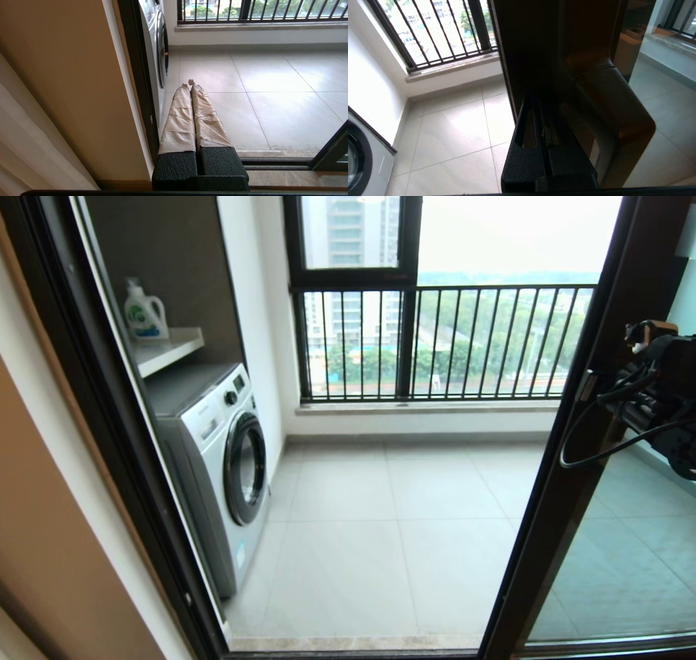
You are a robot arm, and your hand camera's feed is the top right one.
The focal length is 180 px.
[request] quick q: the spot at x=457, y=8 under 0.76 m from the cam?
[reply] No.
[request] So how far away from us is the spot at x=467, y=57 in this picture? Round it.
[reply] Around 2.1 m.
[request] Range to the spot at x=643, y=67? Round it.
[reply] Around 1.9 m.
